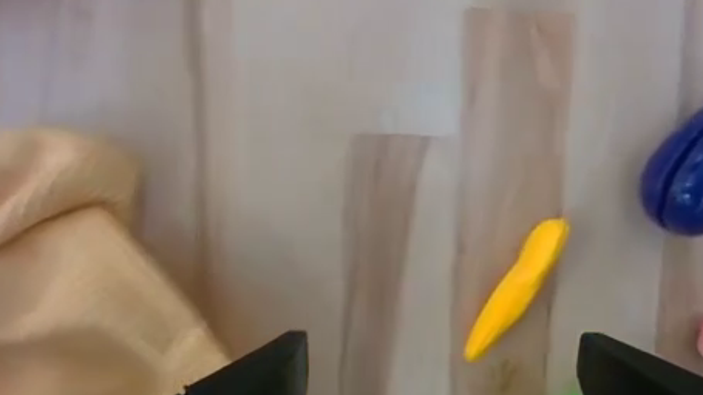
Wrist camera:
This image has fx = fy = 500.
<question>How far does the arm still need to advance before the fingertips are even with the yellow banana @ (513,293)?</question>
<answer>Roughly 8.9 centimetres</answer>
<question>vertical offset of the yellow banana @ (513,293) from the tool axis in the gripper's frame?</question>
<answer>Down by 2.4 centimetres</answer>
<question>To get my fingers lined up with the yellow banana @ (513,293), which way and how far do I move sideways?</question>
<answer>Right by 3.5 centimetres</answer>
